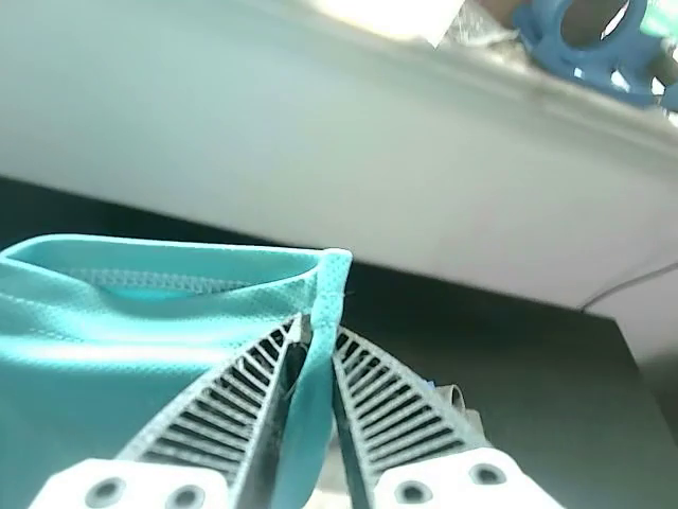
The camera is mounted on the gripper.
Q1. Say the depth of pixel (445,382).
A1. Roughly 46.9 centimeters

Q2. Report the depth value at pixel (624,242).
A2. Roughly 56.0 centimeters

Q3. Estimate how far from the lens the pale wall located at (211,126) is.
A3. Roughly 45.6 centimeters

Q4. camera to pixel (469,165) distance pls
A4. Roughly 48.3 centimeters

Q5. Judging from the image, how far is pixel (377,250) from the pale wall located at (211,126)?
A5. Roughly 23.4 centimeters

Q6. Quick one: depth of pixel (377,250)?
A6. Roughly 57.0 centimeters

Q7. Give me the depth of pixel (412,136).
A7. Roughly 45.8 centimeters

